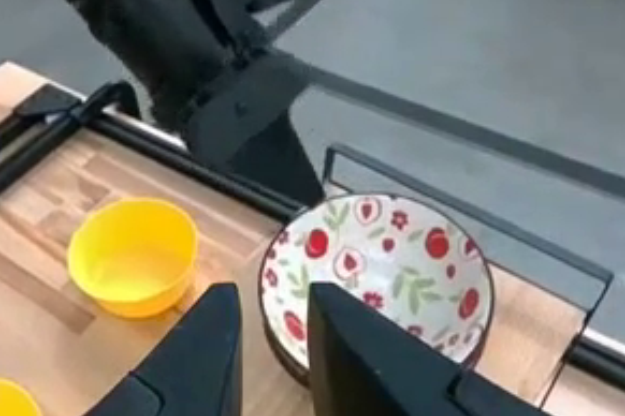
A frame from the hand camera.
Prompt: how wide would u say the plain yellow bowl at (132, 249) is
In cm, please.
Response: About 11.6 cm.

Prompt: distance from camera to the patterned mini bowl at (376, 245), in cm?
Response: About 41.3 cm.

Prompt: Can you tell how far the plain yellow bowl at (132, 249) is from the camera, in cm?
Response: About 67.6 cm.

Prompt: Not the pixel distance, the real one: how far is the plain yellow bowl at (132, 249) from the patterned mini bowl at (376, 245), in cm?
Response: About 31.8 cm.

